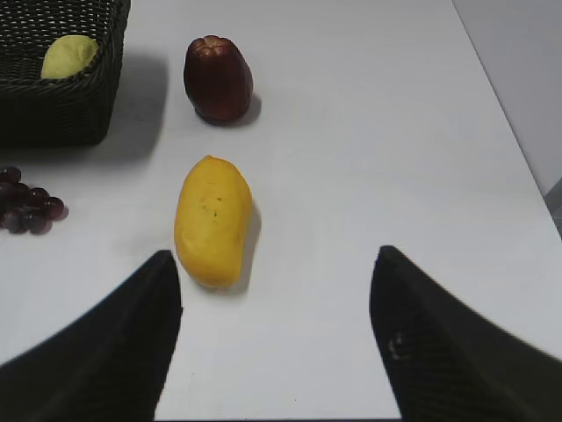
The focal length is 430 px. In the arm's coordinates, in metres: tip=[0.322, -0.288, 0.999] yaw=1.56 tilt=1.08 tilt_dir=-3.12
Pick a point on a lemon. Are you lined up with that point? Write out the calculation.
Lemon: at (69, 54)
Spot straight below the gripper: (295, 418)
Offset right in the picture ~ -0.198 m
Offset up in the picture ~ 0.302 m
Picture right, in the arm's axes = (cos(yaw), sin(yaw)) = (cos(1.56), sin(1.56)) = (0.011, 1.000)
Picture up, in the arm's axes = (-sin(yaw), cos(yaw)) = (-1.000, 0.011)
Move = offset right * picture right + offset up * picture up = -0.198 * (0.011, 1.000) + 0.302 * (-1.000, 0.011) = (-0.304, -0.195) m
Goal = tip + move = (0.322, -0.288) + (-0.304, -0.195) = (0.018, -0.483) m
Length of the move = sqrt((-0.304)**2 + (-0.195)**2) = 0.361 m
Lined up (within 0.02 m)? 0.361 >= 0.02, so no
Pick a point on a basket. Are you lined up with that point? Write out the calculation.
Basket: at (61, 105)
Spot straight below the gripper: (295, 418)
Offset right in the picture ~ -0.176 m
Offset up in the picture ~ 0.219 m
Picture right, in the arm's axes = (cos(yaw), sin(yaw)) = (cos(1.56), sin(1.56)) = (0.011, 1.000)
Picture up, in the arm's axes = (-sin(yaw), cos(yaw)) = (-1.000, 0.011)
Move = offset right * picture right + offset up * picture up = -0.176 * (0.011, 1.000) + 0.219 * (-1.000, 0.011) = (-0.221, -0.174) m
Goal = tip + move = (0.322, -0.288) + (-0.221, -0.174) = (0.101, -0.462) m
Length of the move = sqrt((-0.221)**2 + (-0.174)**2) = 0.281 m
Lined up (within 0.02 m)? 0.281 >= 0.02, so no
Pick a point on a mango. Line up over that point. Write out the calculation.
Mango: at (212, 220)
Spot straight below the gripper: (295, 418)
Offset right in the picture ~ -0.053 m
Offset up in the picture ~ 0.117 m
Picture right, in the arm's axes = (cos(yaw), sin(yaw)) = (cos(1.56), sin(1.56)) = (0.011, 1.000)
Picture up, in the arm's axes = (-sin(yaw), cos(yaw)) = (-1.000, 0.011)
Move = offset right * picture right + offset up * picture up = -0.053 * (0.011, 1.000) + 0.117 * (-1.000, 0.011) = (-0.118, -0.052) m
Goal = tip + move = (0.322, -0.288) + (-0.118, -0.052) = (0.204, -0.340) m
Length of the move = sqrt((-0.118)**2 + (-0.052)**2) = 0.129 m
Lined up before the move (within 0.02 m)? 0.129 >= 0.02, so no
